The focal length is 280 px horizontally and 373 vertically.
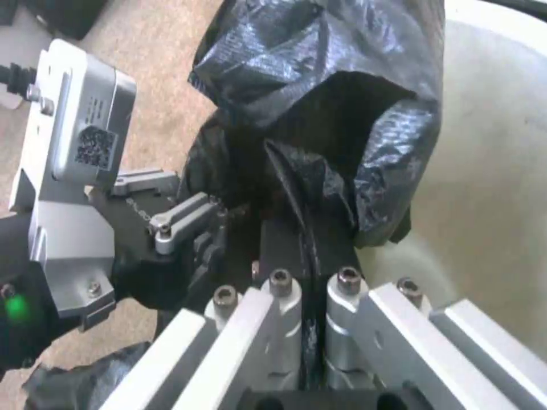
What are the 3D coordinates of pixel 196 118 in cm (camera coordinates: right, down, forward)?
(-17.4, -14.1, 60.9)

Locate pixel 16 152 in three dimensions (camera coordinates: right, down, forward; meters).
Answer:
(-0.744, -0.110, 0.786)

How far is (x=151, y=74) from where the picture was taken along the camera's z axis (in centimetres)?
70.2

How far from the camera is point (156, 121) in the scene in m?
0.649

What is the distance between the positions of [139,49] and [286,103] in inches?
31.23

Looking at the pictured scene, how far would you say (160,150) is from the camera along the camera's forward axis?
617mm

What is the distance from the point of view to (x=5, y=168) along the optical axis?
0.782m

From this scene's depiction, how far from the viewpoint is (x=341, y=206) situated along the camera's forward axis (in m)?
0.120

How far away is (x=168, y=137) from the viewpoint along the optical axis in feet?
2.039

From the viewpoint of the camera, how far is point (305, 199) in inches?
4.82

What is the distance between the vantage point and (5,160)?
0.794 meters

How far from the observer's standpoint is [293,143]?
0.384ft

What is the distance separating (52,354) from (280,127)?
2.178 feet

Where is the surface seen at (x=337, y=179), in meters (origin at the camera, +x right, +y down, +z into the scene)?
(0.026, -0.008, 0.117)

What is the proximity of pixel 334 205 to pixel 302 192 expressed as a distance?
1.4 cm

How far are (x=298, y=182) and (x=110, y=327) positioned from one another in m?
0.551
